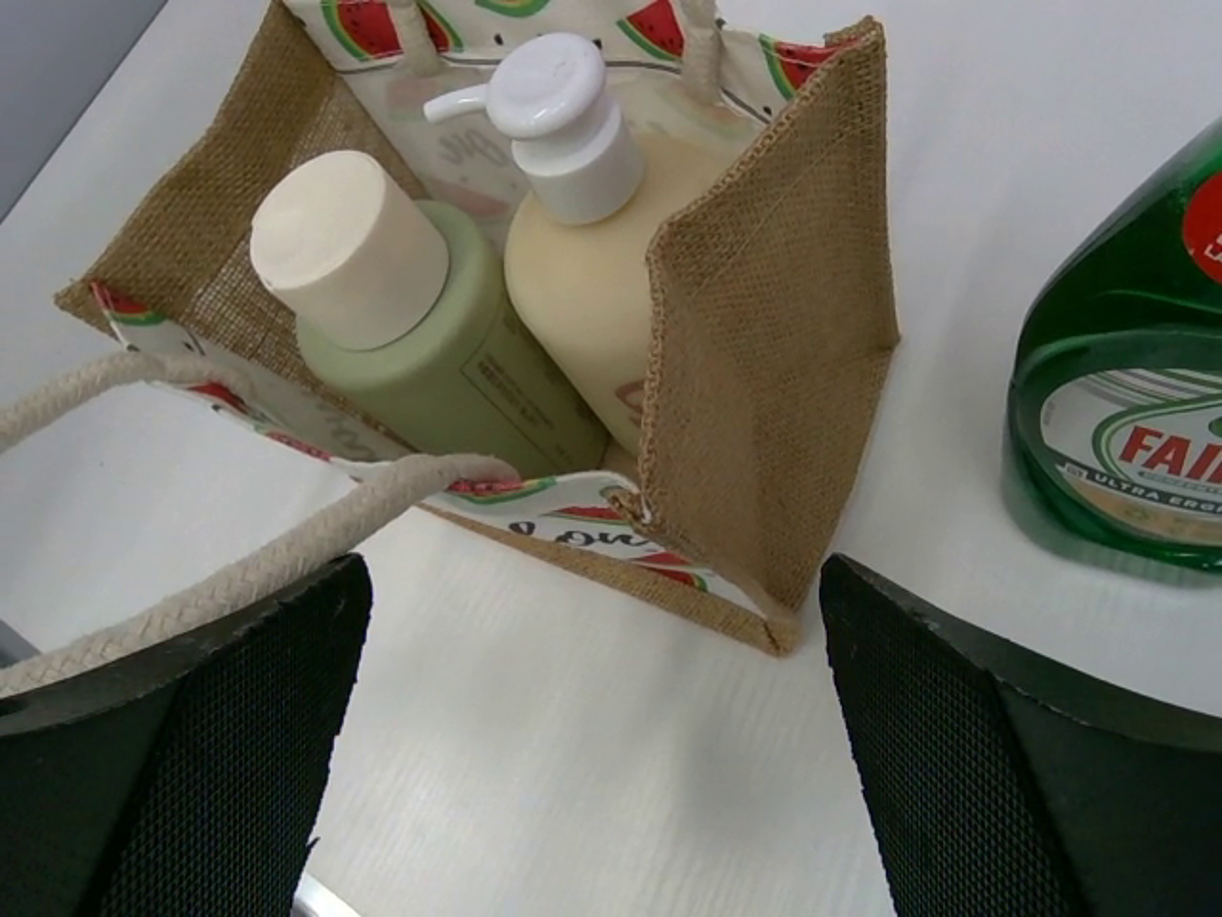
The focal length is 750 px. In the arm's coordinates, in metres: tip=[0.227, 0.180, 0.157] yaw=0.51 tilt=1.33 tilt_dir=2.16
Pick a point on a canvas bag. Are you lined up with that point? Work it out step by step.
Canvas bag: at (770, 276)
Where the gripper would land if lowered straight down: (723, 682)
Offset right in the image ≈ 0.039 m
Offset up in the image ≈ 0.087 m
Image right, in the arm's axes = (cos(yaw), sin(yaw)) = (cos(0.51), sin(0.51)) = (0.873, 0.488)
Image up, in the arm's axes = (-sin(yaw), cos(yaw)) = (-0.488, 0.873)
Move = offset right × image right + offset up × image up = 0.039 × (0.873, 0.488) + 0.087 × (-0.488, 0.873) = (-0.008, 0.095) m
New position = tip + move = (0.227, 0.180) + (-0.008, 0.095) = (0.219, 0.275) m
Length of the move = √((-0.008)² + 0.095²) = 0.095 m
Lined up (within 0.02 m)? 0.095 ≥ 0.02, so no
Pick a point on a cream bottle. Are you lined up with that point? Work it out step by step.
Cream bottle: at (604, 182)
Where the gripper would land if lowered straight down: (723, 682)
Offset right in the image ≈ 0.002 m
Offset up in the image ≈ 0.101 m
Image right, in the arm's axes = (cos(yaw), sin(yaw)) = (cos(0.51), sin(0.51)) = (0.873, 0.488)
Image up, in the arm's axes = (-sin(yaw), cos(yaw)) = (-0.488, 0.873)
Move = offset right × image right + offset up × image up = 0.002 × (0.873, 0.488) + 0.101 × (-0.488, 0.873) = (-0.048, 0.089) m
New position = tip + move = (0.227, 0.180) + (-0.048, 0.089) = (0.179, 0.269) m
Length of the move = √((-0.048)² + 0.089²) = 0.101 m
Lined up (within 0.02 m)? 0.101 ≥ 0.02, so no
